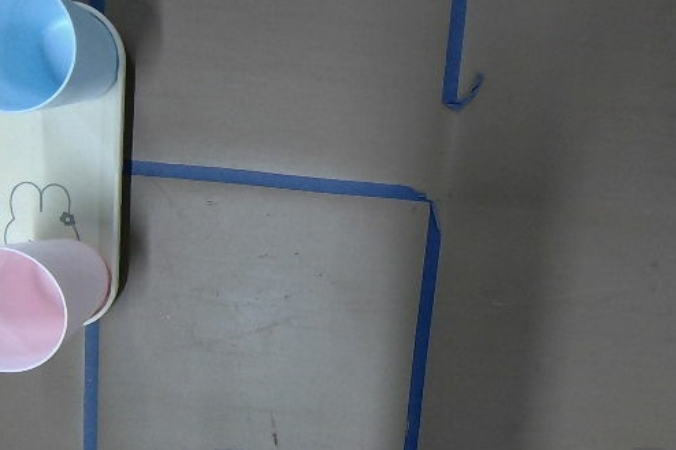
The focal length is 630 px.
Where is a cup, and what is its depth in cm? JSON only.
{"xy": [23, 296], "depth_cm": 43.4}
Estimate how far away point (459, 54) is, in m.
0.427
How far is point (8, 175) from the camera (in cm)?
44.1
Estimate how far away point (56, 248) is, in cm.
40.2
